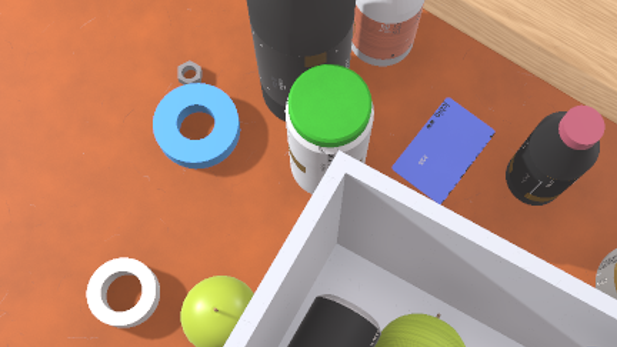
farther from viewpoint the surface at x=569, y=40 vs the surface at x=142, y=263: the surface at x=569, y=40
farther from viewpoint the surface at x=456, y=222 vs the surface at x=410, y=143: the surface at x=410, y=143
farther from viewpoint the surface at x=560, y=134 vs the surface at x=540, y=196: the surface at x=540, y=196
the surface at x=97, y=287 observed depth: 26.1 in
